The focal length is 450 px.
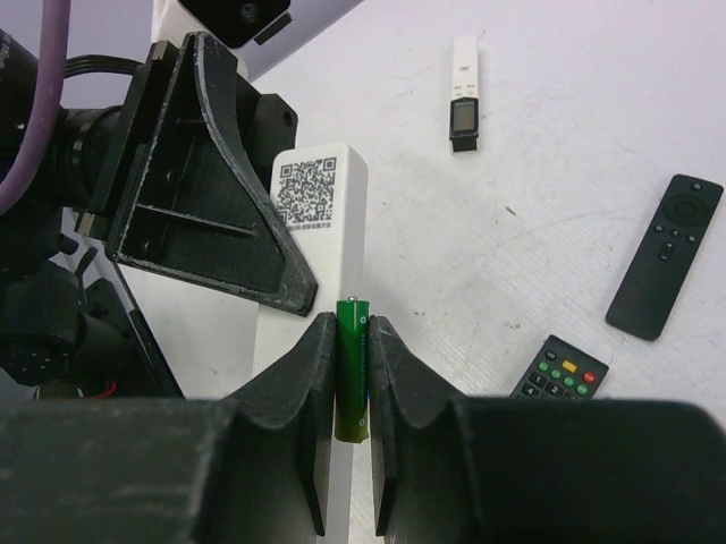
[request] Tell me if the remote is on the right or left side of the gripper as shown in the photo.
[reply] right
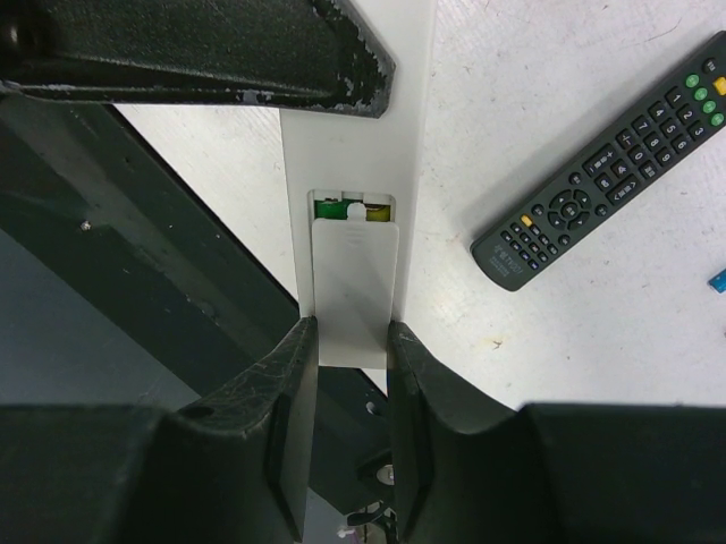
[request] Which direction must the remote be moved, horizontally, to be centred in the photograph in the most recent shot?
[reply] left
